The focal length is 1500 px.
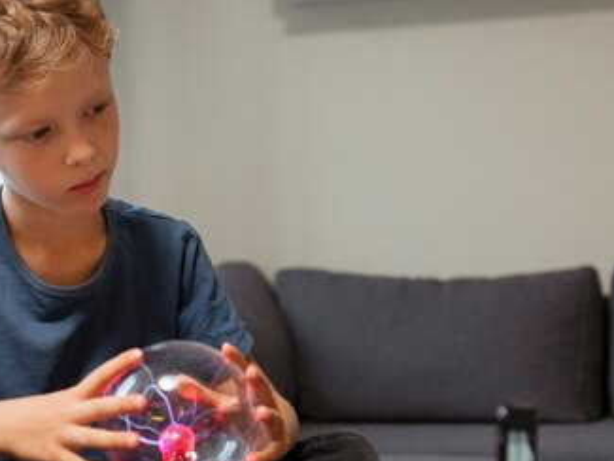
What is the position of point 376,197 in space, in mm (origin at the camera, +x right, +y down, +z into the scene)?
(188, -89, 4041)

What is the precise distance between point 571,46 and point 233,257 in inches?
42.4

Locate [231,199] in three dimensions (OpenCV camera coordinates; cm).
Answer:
(-21, -9, 416)

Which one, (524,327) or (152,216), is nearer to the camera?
(152,216)

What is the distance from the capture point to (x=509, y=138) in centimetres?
394

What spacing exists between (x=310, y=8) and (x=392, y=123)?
0.39 meters

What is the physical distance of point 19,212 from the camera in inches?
71.0

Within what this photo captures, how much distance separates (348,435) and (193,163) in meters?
2.50

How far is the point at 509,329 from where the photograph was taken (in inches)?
139

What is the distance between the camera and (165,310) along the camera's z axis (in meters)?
1.87

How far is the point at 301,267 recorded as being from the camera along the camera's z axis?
4047 mm

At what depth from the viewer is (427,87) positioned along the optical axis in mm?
4004

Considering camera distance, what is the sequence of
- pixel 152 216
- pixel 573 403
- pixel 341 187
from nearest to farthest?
pixel 152 216 → pixel 573 403 → pixel 341 187

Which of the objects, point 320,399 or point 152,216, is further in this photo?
point 320,399

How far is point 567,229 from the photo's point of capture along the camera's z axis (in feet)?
12.8

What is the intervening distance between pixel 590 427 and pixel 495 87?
3.44 ft

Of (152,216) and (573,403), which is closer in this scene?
(152,216)

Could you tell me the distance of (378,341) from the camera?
359 cm

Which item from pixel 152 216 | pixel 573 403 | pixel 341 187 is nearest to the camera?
pixel 152 216

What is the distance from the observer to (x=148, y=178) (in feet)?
13.8

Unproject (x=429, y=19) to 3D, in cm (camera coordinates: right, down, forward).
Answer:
(33, -56, 401)

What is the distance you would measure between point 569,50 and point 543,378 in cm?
92

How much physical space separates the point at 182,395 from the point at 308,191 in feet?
8.92
